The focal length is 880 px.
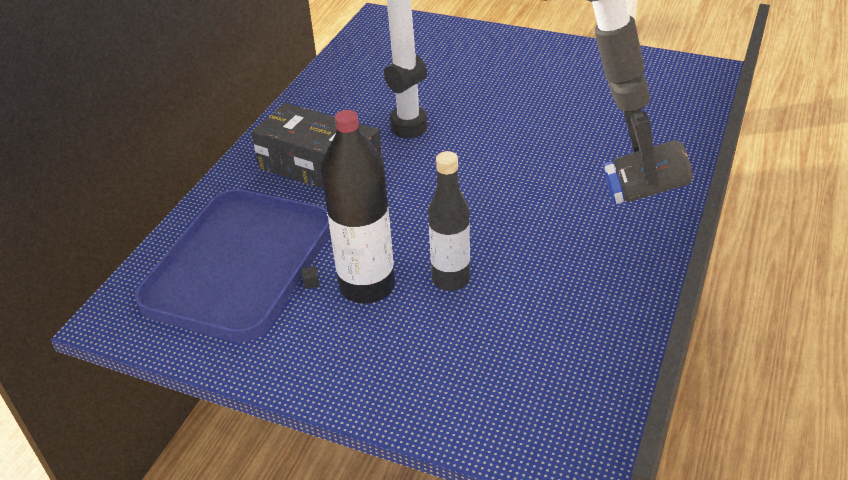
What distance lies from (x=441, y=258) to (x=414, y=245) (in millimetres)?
130

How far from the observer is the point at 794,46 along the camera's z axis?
124.07 inches

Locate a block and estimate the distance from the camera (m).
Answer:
(310, 277), 1.357 m

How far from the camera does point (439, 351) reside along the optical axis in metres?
1.266

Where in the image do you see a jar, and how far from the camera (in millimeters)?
[633,175], 1260 millimeters

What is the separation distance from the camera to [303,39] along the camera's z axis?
2.164 meters

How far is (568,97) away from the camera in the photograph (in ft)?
5.692

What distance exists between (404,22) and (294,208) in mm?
369

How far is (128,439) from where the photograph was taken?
1.852m

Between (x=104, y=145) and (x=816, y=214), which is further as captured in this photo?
(x=816, y=214)

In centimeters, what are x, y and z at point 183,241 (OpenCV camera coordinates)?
(-39.3, 0.2, 144.6)

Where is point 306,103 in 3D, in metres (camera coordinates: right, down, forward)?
(-0.234, -0.272, 1.760)

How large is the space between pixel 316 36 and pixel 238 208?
1.975 meters

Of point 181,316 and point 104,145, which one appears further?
point 104,145

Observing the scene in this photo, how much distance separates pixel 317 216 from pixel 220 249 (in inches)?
6.69

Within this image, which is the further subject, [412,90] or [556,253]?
[412,90]

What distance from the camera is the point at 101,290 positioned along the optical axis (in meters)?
1.390

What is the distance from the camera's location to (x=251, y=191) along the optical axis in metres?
1.559

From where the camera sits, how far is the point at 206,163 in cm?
189.1
